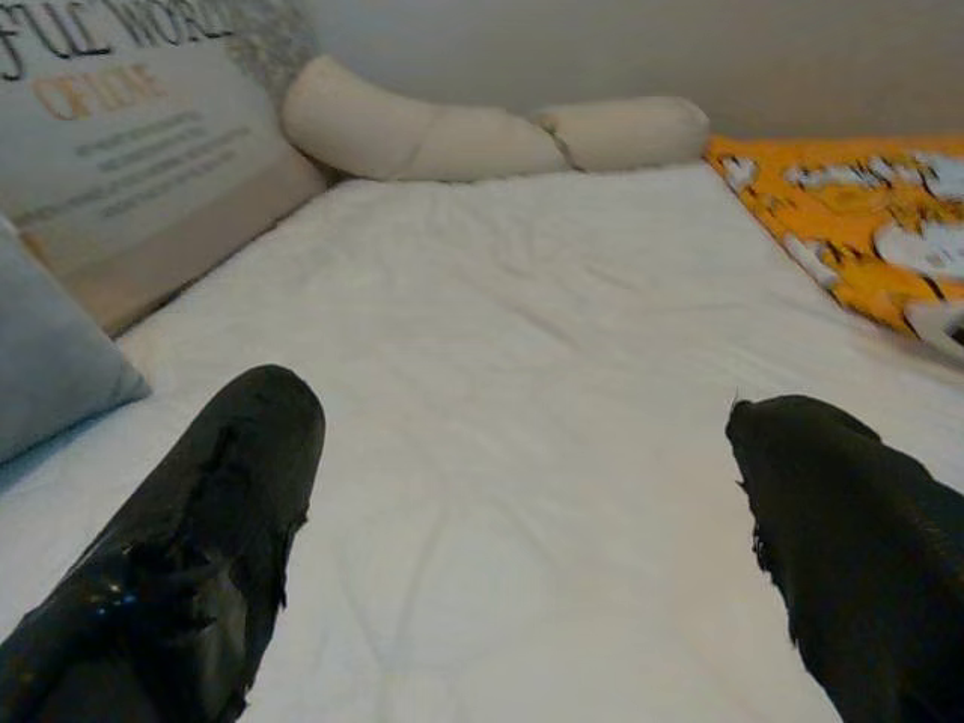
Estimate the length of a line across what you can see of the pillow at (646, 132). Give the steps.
Actual size ≈ 25.5 cm
Endpoints: (557, 141), (708, 126)
Apparent size = √((708 − 557)² + (141 − 126)²) = 152 px
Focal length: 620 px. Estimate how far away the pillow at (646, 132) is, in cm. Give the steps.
Depth = focal length × actual size / apparent size = 620 × 25.5 / 152 = 104.0 cm
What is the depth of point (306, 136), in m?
1.059
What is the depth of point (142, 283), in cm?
67.8
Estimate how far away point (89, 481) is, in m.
0.445
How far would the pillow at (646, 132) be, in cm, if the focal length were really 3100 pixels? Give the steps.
Depth = focal length × actual size / apparent size = 3100 × 25.5 / 152 = 520.1 cm
